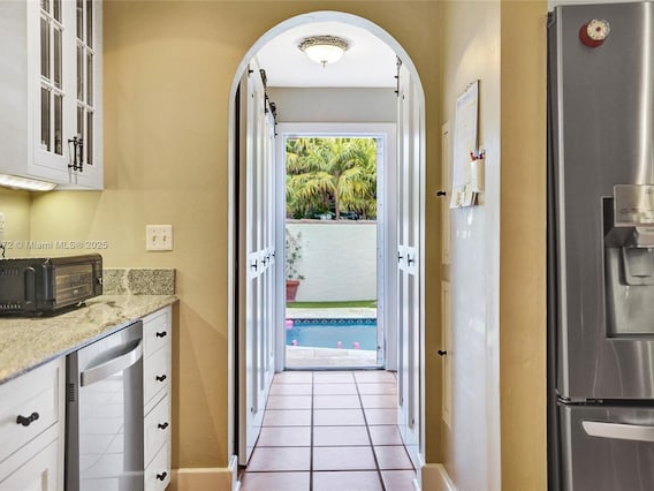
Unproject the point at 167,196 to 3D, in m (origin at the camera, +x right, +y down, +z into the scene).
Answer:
(-0.71, -0.22, 2.24)

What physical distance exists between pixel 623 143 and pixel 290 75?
326 cm

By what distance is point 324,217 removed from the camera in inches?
270

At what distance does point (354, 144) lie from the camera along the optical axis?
22.7 ft

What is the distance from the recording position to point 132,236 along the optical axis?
2.24 m

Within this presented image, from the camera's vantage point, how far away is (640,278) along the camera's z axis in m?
1.45

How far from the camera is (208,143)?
223cm

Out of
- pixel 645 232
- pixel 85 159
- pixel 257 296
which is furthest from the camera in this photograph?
pixel 257 296

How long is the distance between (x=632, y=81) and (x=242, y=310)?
74.0 inches

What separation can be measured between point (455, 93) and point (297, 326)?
5.28m

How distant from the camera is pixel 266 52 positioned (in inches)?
147

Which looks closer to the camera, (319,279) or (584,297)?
(584,297)

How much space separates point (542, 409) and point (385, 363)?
3136mm

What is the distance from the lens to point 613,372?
1.42 metres

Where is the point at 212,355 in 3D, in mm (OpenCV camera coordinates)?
(-511, 491, 2228)

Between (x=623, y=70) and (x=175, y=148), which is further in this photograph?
(x=175, y=148)

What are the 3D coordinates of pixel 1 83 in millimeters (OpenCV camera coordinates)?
(-1071, -533, 1645)

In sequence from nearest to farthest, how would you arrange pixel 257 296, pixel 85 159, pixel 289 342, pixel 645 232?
1. pixel 645 232
2. pixel 85 159
3. pixel 257 296
4. pixel 289 342

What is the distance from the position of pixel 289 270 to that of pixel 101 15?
5126mm

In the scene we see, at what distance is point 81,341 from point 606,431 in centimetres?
147

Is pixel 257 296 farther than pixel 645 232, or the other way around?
pixel 257 296

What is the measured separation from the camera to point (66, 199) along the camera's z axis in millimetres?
2227

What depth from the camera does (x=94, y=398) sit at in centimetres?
141
